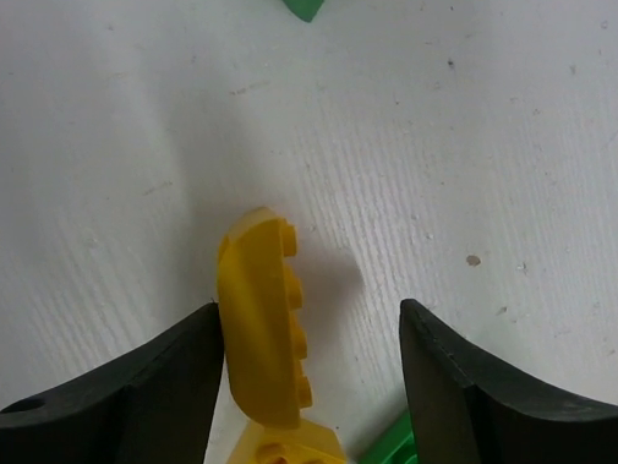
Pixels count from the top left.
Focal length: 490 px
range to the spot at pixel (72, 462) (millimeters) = 61
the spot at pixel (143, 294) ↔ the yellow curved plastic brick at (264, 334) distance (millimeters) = 49
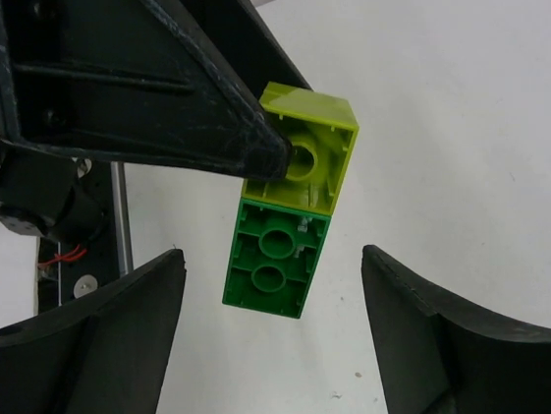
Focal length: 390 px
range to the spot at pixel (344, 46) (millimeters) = 519
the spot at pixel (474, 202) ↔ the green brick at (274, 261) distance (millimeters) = 321
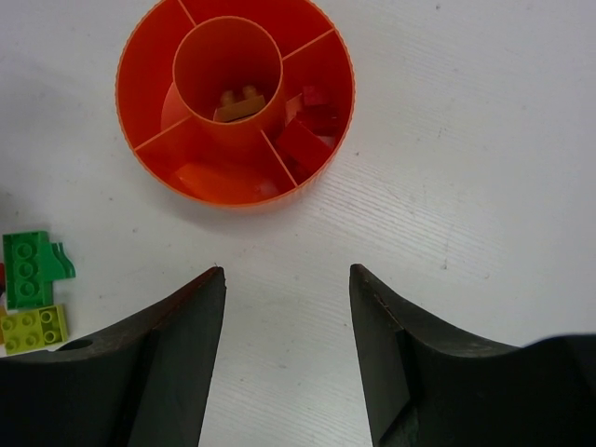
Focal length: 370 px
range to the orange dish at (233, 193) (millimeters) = 292
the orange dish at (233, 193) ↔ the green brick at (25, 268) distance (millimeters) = 189
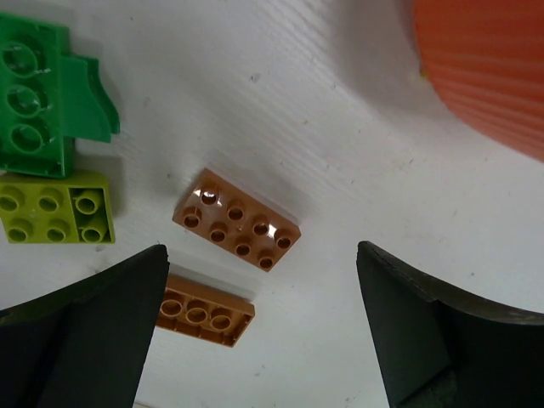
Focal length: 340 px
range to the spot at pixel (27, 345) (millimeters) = 64
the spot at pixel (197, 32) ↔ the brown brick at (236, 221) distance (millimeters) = 90
